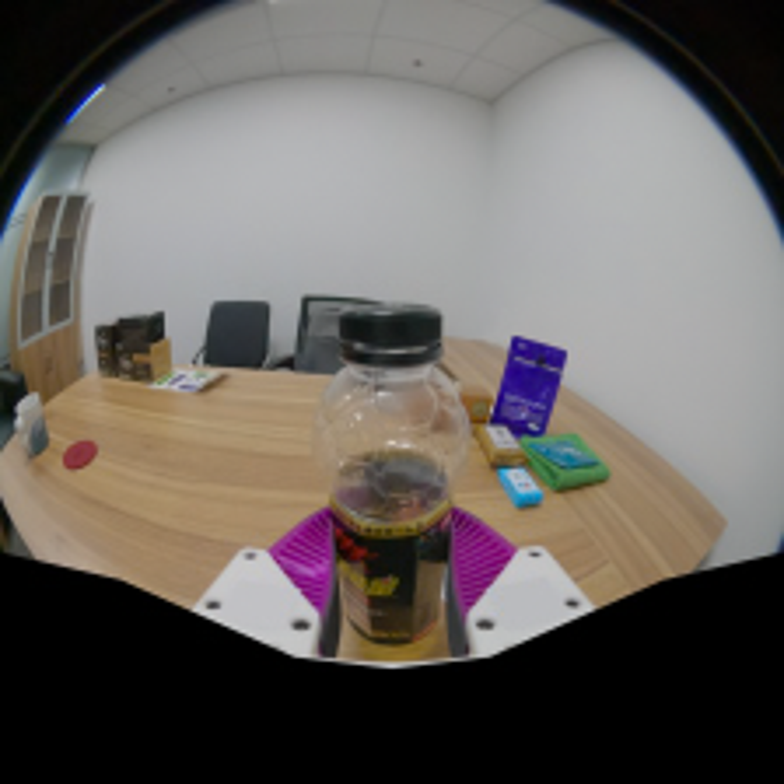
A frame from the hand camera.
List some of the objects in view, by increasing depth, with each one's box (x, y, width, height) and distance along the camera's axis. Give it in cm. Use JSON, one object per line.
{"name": "blue small box", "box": [497, 466, 45, 42], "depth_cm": 41.9}
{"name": "green cloth", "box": [518, 434, 91, 56], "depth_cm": 42.9}
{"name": "brown small box", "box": [476, 424, 52, 45], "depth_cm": 48.8}
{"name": "brown small box", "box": [130, 340, 42, 42], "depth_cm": 56.5}
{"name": "purple pouch", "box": [490, 336, 77, 102], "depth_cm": 58.1}
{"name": "brown small box", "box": [458, 385, 36, 39], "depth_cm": 58.4}
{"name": "magazine", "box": [150, 368, 74, 24], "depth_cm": 64.4}
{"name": "black office chair", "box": [273, 294, 105, 80], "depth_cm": 132.5}
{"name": "black office chair", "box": [192, 301, 78, 67], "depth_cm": 147.5}

